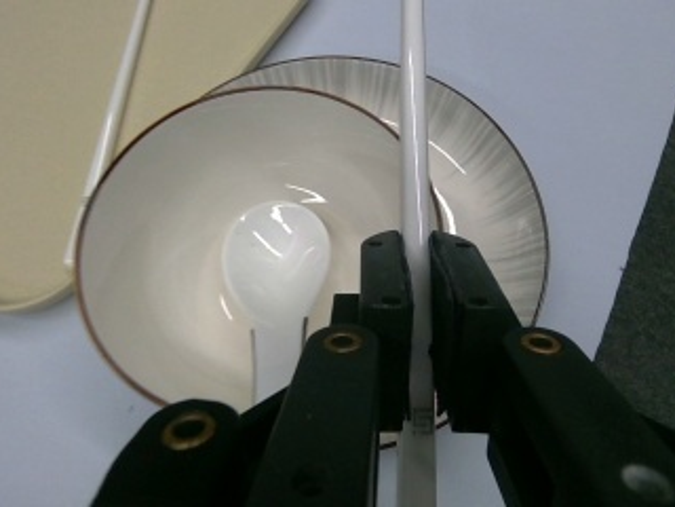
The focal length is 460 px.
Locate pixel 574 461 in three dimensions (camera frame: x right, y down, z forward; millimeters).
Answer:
(25, 22, 47)

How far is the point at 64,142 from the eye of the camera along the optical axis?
24.5cm

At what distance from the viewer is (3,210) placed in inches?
9.20

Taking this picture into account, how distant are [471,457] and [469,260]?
0.14 meters

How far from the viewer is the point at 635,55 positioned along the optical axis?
0.26m

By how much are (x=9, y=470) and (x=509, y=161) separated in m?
0.27

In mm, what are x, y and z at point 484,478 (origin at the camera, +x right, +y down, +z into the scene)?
(65, 100, 198)

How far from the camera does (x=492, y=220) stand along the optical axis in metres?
0.23

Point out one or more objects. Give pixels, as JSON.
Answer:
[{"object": "white spoon", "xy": [273, 258]}, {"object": "white chopstick", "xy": [412, 127]}, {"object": "bowl", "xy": [155, 191]}]

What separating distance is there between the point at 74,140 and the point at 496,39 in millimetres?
240

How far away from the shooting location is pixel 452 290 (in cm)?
8.2

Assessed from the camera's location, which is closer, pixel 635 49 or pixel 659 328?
pixel 635 49

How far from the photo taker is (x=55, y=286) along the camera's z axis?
223mm

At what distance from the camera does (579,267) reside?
22.5cm

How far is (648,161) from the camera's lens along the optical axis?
0.24 meters

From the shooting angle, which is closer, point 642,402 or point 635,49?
point 635,49

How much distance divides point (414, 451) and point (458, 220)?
15.4cm
